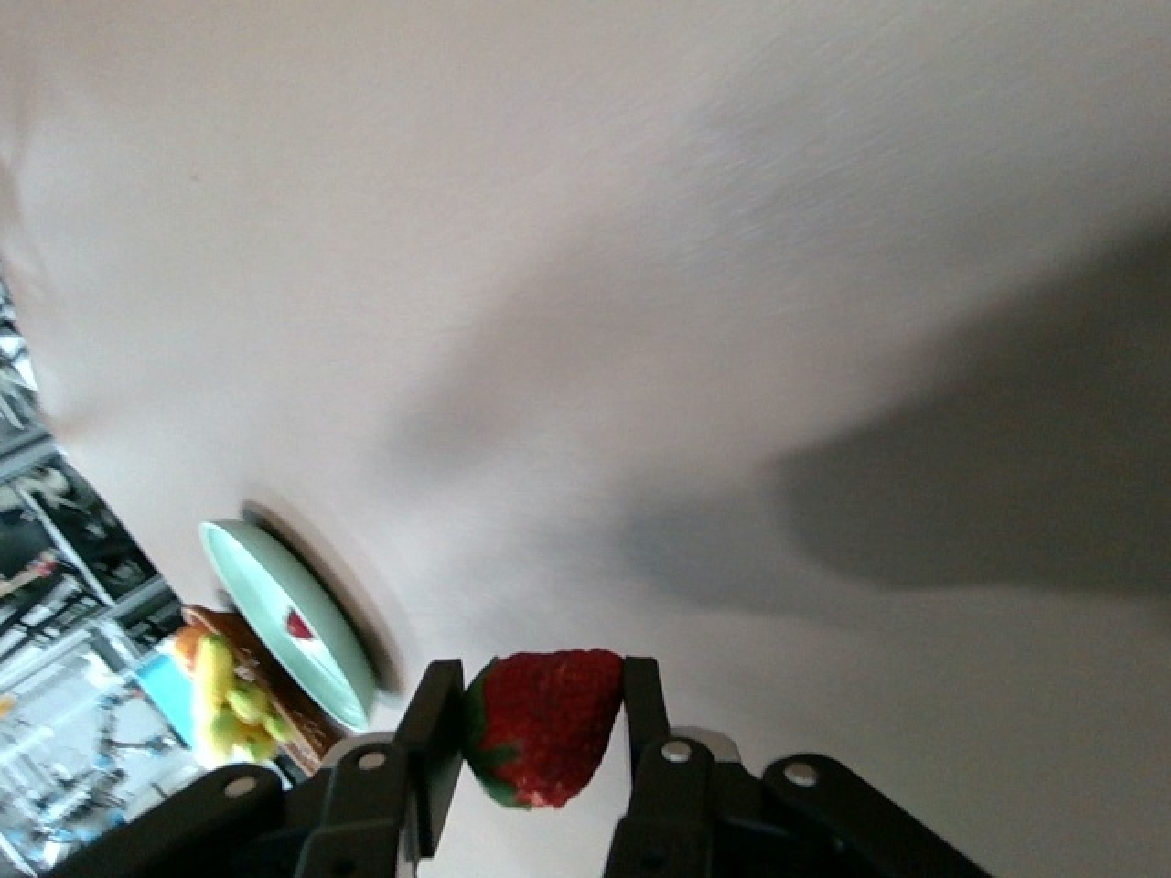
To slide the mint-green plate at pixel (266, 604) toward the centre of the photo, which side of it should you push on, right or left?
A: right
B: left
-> B
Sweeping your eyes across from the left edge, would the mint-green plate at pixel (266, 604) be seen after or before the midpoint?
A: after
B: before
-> B
